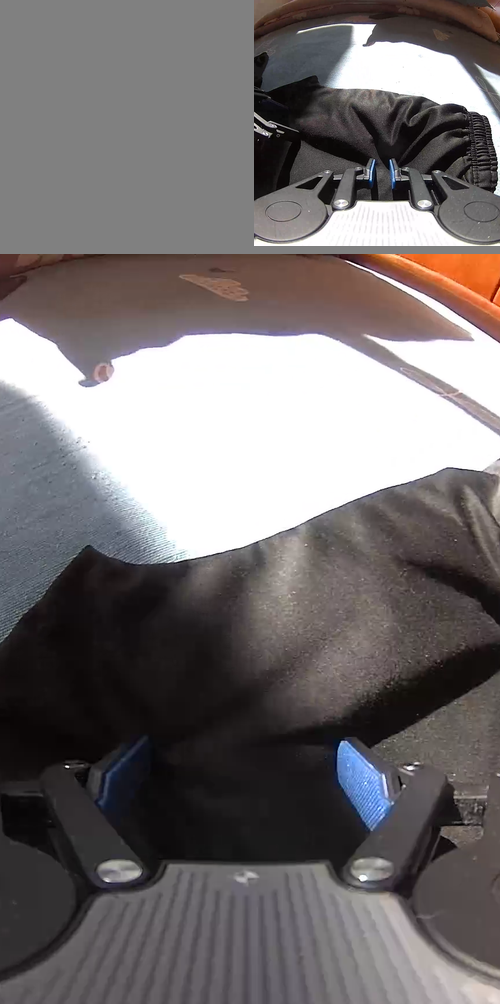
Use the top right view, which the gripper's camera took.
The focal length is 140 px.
What's the distance from my viewpoint to the spot at pixel (325, 183) in centimeters? -> ~7.3 centimetres
does the spot at pixel (290, 124) sit further than 8.3 centimetres away from the lens
(yes/no) -> yes
Tell me how far into the scene the grey-blue patterned bedsheet located at (407, 62) sits, measured from the camera. Use centimeters. -> ~28.4 centimetres
From the camera's point of view, which is nearer: the spot at pixel (435, 15) or the spot at pixel (334, 61)? -> the spot at pixel (334, 61)
How far are the grey-blue patterned bedsheet located at (407, 62) and the spot at pixel (435, 15) from each other in centimeters? -> ~60.1 centimetres
What is the distance between the camera and the spot at pixel (476, 41) in centimeters? -> ~44.5 centimetres
How far does the camera sit from the spot at pixel (461, 41) in centimeters? -> ~40.9 centimetres
Camera distance of the spot at pixel (445, 38) in centimeters? -> ~40.3 centimetres
